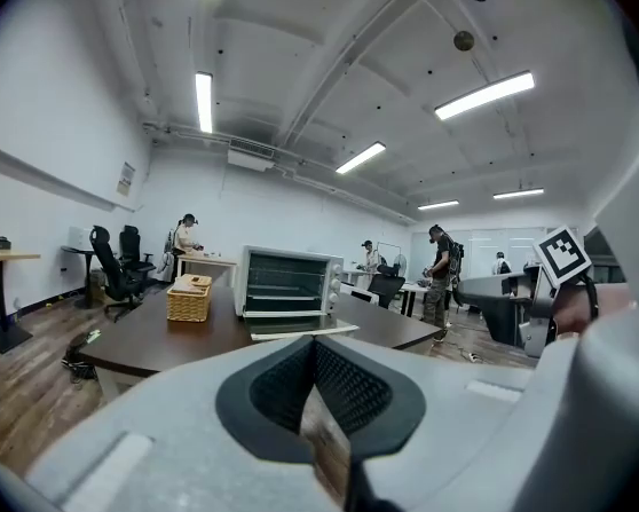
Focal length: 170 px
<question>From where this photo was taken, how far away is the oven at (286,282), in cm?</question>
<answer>89.3 cm.</answer>
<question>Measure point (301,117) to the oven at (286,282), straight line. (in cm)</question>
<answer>332.3 cm.</answer>
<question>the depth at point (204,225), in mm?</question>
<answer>3279 mm.</answer>
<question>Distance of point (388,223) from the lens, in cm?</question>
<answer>582.6 cm.</answer>
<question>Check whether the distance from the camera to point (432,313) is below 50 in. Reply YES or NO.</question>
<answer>NO.</answer>
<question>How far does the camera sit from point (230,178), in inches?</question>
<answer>137.2 in.</answer>
